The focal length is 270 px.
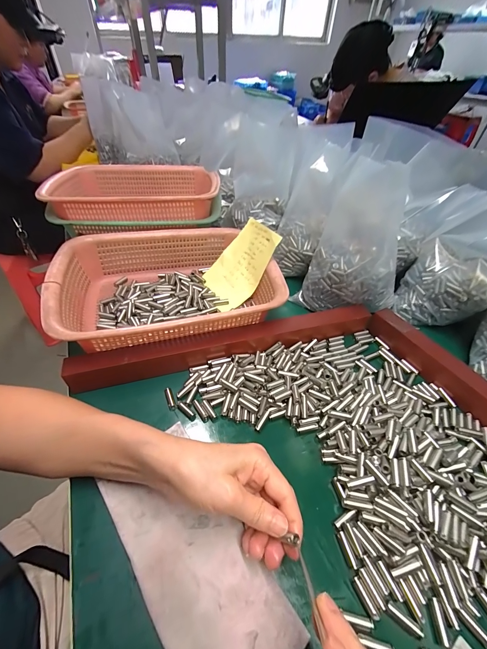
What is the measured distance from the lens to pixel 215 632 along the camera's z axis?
19.0cm

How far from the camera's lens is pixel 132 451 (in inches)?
8.58

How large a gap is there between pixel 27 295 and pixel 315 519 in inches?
53.47

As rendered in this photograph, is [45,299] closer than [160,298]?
Yes

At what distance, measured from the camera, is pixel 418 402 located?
324 mm

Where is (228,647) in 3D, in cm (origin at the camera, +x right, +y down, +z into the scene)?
(-1.0, 22.0, 18.6)

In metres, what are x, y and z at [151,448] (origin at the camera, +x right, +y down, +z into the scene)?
(-0.073, 0.098, 0.214)

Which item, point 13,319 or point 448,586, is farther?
point 13,319

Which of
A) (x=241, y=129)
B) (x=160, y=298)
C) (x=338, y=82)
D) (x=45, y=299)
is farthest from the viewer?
(x=338, y=82)

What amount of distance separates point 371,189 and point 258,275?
18.5 cm

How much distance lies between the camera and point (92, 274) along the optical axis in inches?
17.01

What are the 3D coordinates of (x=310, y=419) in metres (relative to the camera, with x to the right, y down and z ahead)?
(0.075, 0.107, 0.307)

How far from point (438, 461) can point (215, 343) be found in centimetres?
25.5

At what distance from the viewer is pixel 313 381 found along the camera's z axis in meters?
0.326

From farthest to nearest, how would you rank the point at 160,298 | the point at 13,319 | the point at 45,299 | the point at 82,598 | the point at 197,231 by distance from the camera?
the point at 13,319 → the point at 197,231 → the point at 160,298 → the point at 45,299 → the point at 82,598

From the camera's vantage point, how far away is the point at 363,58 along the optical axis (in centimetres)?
91.6

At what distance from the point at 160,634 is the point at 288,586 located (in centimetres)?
9.7

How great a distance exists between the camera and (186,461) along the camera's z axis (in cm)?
20.5

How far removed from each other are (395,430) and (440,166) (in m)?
0.404

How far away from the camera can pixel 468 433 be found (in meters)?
0.300

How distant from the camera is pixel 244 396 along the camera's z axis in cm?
31.3

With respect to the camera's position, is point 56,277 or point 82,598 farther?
point 56,277

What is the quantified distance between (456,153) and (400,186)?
177 mm
